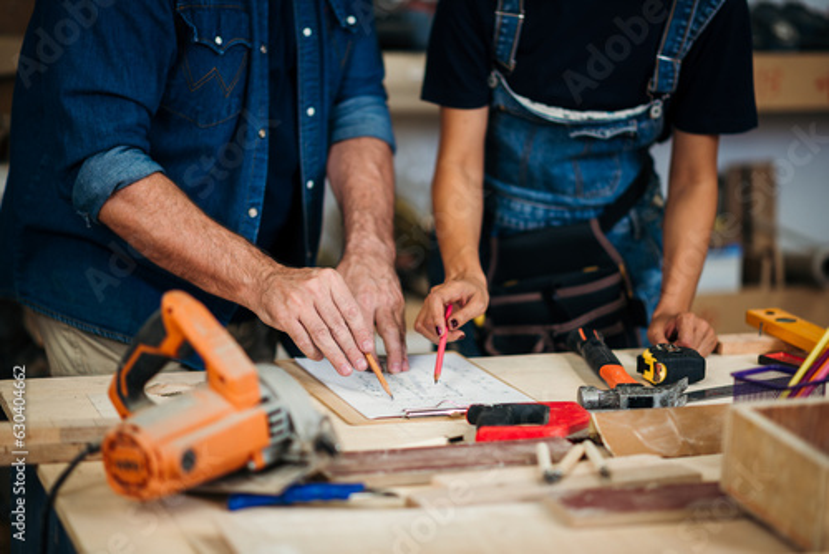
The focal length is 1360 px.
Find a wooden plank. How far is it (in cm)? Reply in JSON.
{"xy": [542, 490], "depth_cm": 132.7}
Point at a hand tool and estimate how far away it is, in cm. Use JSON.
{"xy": [204, 412], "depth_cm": 127.7}
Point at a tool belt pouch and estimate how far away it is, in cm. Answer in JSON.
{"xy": [557, 291], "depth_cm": 200.0}
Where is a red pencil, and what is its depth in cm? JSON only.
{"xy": [443, 345], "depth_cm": 169.4}
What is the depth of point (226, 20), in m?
1.78
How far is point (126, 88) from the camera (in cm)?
166.3
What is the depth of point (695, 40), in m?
1.90
